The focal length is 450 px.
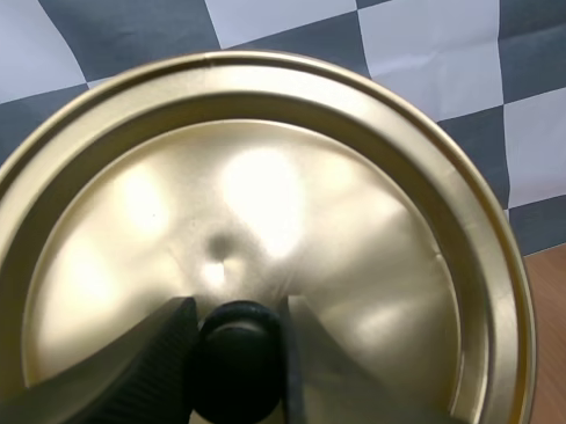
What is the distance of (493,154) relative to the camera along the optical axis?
576 mm

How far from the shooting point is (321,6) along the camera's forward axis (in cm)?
46.8

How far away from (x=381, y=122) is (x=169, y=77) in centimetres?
7.1

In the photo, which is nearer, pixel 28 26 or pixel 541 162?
pixel 28 26

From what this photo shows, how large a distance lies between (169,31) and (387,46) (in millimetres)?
237

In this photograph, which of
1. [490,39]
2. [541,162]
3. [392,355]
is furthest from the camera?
[541,162]

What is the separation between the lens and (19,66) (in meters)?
0.459

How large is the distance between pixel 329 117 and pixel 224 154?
0.037 m

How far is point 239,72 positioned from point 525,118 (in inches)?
20.51

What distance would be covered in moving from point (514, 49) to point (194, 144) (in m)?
0.494

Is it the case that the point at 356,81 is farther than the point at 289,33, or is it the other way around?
the point at 289,33

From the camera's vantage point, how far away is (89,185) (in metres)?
0.152

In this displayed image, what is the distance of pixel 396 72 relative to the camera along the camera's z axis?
20.22 inches

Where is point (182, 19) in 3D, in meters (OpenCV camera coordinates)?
(-0.103, -0.199, 0.459)

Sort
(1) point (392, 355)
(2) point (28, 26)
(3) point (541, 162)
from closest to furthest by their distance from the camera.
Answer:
(1) point (392, 355)
(2) point (28, 26)
(3) point (541, 162)

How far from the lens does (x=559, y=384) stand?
0.494 meters

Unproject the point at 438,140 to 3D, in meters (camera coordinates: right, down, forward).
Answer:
(0.049, -0.022, 0.141)

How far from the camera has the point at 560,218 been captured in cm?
63.0

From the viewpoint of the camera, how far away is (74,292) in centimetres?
14.9

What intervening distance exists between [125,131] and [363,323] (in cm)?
9.9

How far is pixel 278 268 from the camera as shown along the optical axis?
147mm

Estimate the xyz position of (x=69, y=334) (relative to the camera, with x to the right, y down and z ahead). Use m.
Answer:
(-0.069, 0.040, 0.147)

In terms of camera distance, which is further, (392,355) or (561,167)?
(561,167)
